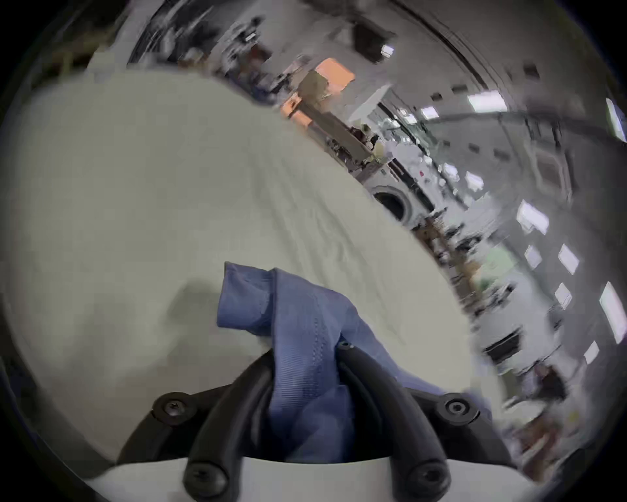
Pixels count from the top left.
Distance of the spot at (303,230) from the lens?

The spot at (303,230) has a depth from the camera of 27cm.

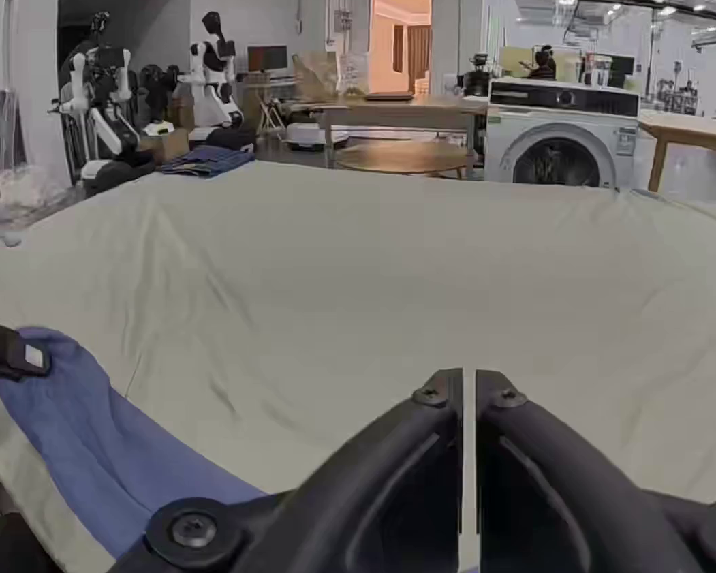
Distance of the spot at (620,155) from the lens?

The spot at (620,155) has a depth from the camera of 112cm.

